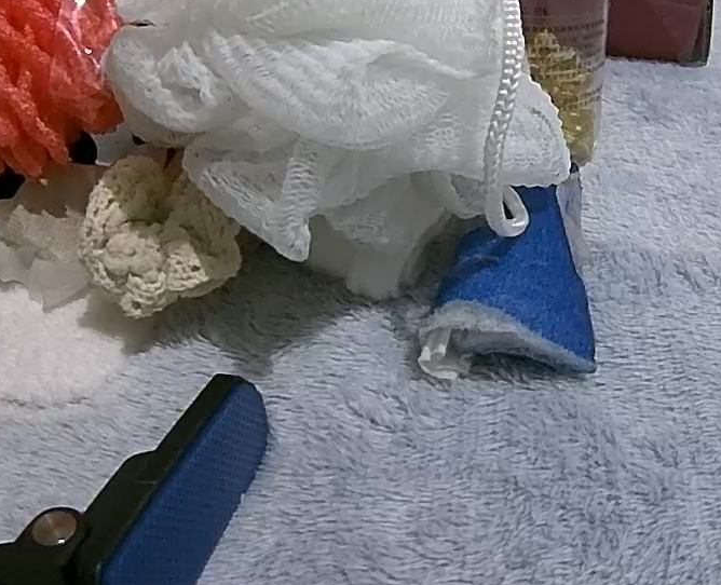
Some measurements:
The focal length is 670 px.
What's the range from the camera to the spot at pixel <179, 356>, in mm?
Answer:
132 millimeters
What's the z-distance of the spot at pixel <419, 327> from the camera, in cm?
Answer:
13.0 centimeters
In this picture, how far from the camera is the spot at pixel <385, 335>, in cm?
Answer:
13.0 centimeters
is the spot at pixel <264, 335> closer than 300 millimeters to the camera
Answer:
Yes
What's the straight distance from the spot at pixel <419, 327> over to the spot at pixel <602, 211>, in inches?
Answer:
2.3 inches
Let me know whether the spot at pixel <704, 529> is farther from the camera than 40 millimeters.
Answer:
Yes
